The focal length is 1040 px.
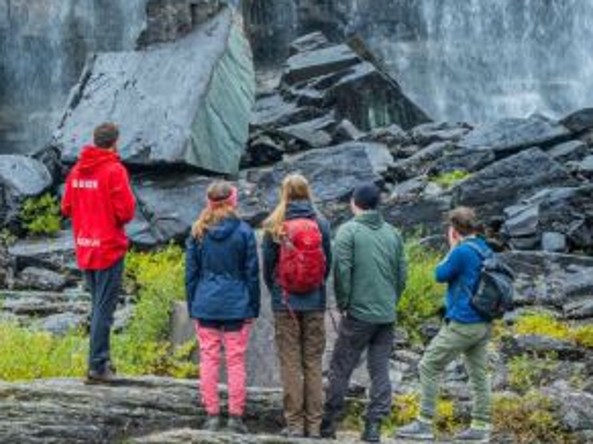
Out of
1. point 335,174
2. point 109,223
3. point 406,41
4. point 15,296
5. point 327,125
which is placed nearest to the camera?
point 109,223

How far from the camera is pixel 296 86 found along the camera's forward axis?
2728 cm

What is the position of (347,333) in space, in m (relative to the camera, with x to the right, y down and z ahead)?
(0.36, 0.87, 8.57)

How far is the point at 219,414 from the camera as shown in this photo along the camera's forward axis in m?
7.92

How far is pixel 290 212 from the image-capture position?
8315 millimetres

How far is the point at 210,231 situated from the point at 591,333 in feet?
22.1

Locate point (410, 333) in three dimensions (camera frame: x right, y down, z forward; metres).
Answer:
(1.41, 1.43, 14.27)

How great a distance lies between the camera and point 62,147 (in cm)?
2171

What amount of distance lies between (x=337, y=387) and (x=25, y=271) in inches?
467

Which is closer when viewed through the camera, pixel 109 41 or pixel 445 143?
pixel 445 143

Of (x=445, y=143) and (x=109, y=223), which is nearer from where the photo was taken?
(x=109, y=223)

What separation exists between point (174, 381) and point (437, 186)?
42.3 feet

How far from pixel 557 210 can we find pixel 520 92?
14413mm

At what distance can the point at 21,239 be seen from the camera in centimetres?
2122

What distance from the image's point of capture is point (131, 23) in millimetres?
32464

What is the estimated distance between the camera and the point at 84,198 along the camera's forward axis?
27.4 ft

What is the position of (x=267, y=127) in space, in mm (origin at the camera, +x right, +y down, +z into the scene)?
(-740, -2298, 25272)

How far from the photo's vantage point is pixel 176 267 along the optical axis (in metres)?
15.3

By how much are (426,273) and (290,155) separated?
9.64 meters

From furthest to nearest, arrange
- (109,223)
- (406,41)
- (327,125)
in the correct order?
(406,41), (327,125), (109,223)

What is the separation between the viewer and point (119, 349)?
12.3 m

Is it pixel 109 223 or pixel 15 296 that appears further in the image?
pixel 15 296

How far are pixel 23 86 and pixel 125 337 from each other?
21.8 metres
